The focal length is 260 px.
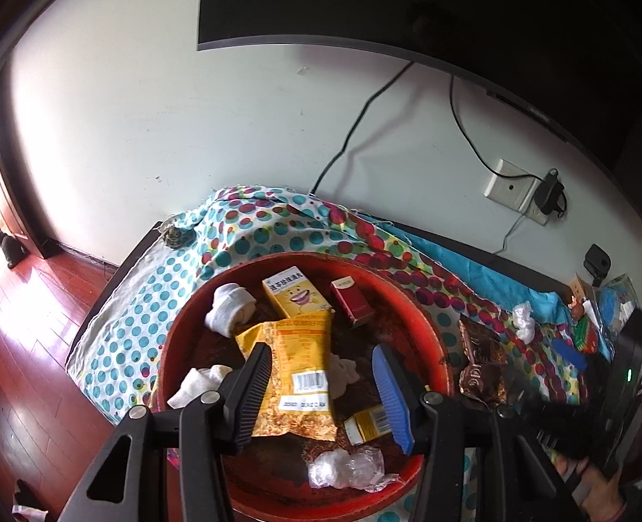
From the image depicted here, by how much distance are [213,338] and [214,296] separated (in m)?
0.053

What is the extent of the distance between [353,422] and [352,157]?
41.0 cm

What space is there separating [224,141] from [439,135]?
1.324 ft

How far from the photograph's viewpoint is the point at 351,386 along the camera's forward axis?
0.886 ft

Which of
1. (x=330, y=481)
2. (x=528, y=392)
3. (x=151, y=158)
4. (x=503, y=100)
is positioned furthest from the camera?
(x=151, y=158)

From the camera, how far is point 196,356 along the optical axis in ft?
0.875

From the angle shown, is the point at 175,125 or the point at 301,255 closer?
the point at 301,255

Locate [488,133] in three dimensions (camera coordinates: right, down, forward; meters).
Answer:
(0.284, -0.226, 0.332)

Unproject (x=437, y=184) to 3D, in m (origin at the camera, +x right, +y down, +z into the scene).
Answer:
(0.216, -0.145, 0.429)

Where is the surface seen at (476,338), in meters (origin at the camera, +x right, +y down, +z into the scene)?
(0.204, 0.097, 0.279)

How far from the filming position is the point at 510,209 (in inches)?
16.12

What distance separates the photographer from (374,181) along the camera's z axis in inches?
18.06

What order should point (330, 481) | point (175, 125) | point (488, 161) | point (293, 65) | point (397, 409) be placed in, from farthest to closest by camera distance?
1. point (175, 125)
2. point (488, 161)
3. point (293, 65)
4. point (330, 481)
5. point (397, 409)

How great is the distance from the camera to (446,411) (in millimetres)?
62

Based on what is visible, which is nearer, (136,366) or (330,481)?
(330,481)

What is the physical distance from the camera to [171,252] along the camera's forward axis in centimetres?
56.5

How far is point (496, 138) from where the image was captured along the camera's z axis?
0.332m

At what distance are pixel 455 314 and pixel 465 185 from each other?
24.1cm

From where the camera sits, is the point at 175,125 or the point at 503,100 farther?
the point at 175,125

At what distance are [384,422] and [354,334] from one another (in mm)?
133

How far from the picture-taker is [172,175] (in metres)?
0.533

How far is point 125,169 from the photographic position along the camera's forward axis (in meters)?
0.540

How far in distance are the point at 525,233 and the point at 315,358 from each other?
1.727 ft
